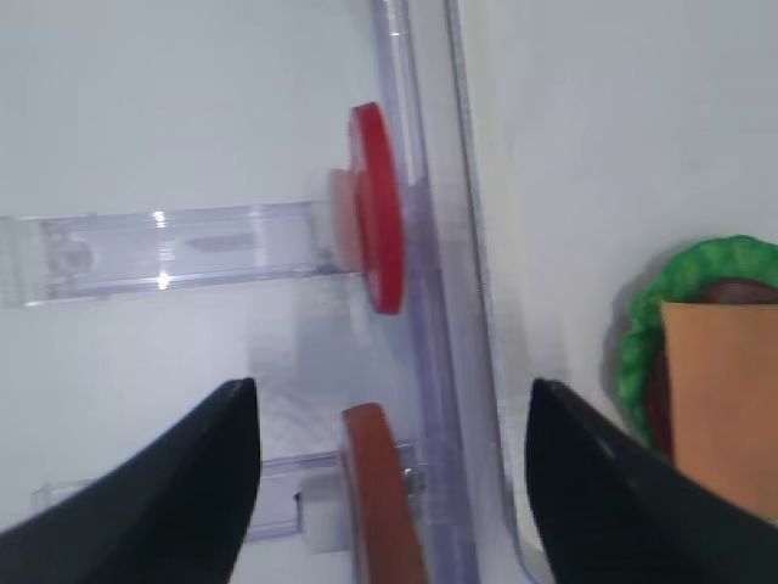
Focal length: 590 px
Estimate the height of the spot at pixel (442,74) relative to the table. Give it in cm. 0.0 cm
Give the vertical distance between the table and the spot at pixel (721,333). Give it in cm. 5.1 cm
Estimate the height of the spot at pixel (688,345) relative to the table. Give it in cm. 5.1 cm
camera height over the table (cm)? 27.3 cm
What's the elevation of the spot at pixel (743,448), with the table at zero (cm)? 5.3 cm
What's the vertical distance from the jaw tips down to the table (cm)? 15.3 cm
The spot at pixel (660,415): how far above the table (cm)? 3.4 cm
